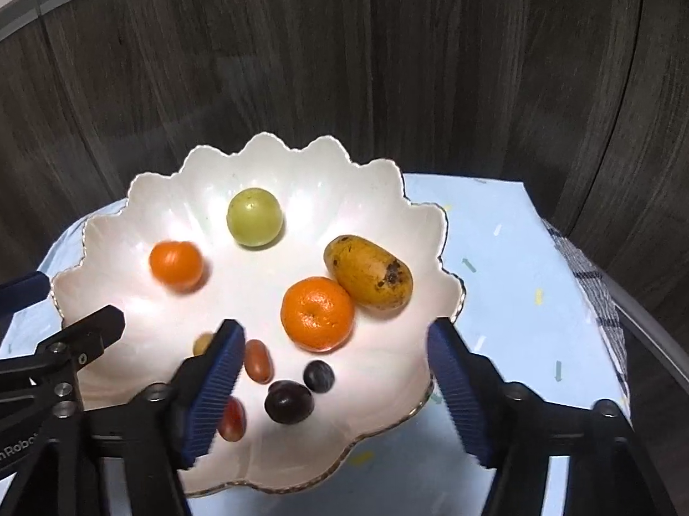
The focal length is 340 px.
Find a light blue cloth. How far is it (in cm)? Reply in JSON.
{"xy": [406, 500], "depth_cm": 14.7}
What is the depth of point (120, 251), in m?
0.248
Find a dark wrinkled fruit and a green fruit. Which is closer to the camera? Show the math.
Dark wrinkled fruit: pixel (289, 400), depth ≈ 17.1 cm
Green fruit: pixel (254, 218), depth ≈ 26.3 cm
Comparison: 17.1 < 26.3
Answer: dark wrinkled fruit
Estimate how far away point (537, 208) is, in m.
0.347
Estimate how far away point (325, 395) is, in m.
0.192
